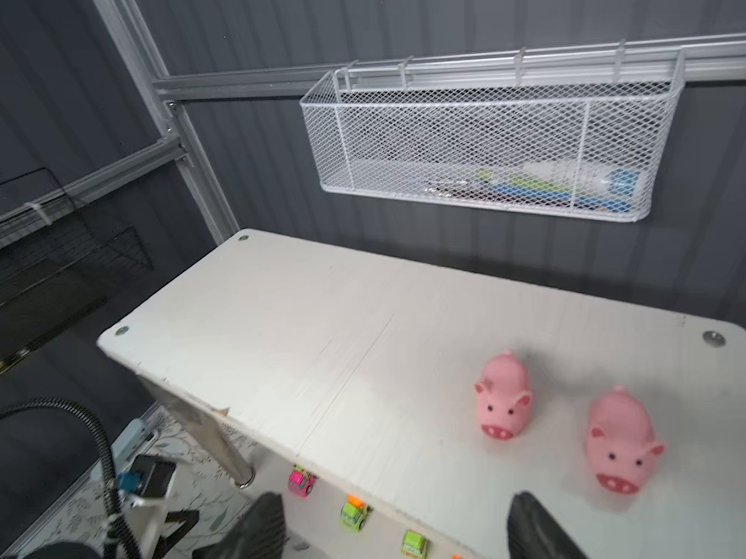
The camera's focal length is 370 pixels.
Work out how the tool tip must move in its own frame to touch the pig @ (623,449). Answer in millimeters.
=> 111 to the right, 53 down, 67 forward
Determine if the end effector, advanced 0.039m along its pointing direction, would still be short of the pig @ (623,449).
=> Yes
